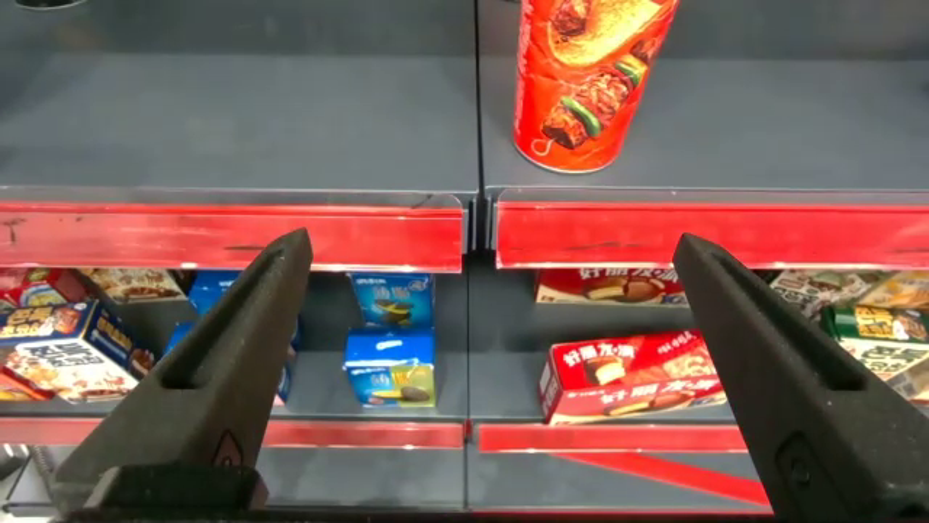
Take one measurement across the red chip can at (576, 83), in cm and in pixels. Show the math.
Real size ≈ 6.2 cm
Endpoints: (517, 81), (644, 87)
Size in the image = √((644 − 517)² + (87 − 81)²) = 127 px
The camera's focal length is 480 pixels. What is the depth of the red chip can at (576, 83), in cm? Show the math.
Depth = focal length × real size / size in the image = 480 × 6.2 / 127 = 23.4 cm
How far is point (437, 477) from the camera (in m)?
0.711
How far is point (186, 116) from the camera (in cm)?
30.1
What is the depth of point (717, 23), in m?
0.365
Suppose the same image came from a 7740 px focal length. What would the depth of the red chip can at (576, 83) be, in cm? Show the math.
Depth = focal length × real size / size in the image = 7740 × 6.2 / 127 = 377.9 cm
